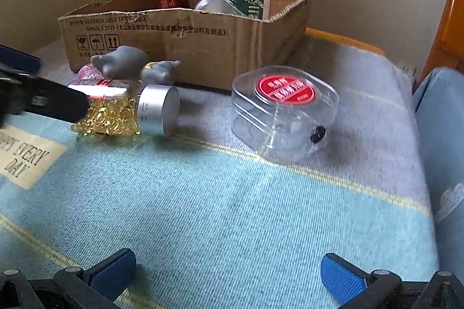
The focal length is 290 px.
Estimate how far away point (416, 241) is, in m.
0.163
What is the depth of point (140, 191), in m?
0.186
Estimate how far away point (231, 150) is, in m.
0.215
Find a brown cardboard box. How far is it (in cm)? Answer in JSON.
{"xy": [216, 46], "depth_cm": 22.6}
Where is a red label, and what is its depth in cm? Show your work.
Location: (291, 90)
Edges: (256, 84), (315, 94)
Apparent size = sqrt((315 - 256)^2 + (94 - 84)^2) = 60 px
Real size ≈ 4.4 cm
Distance from the camera = focal length * real size / apparent size = 290 * 4.4 / 60 = 21.3 cm
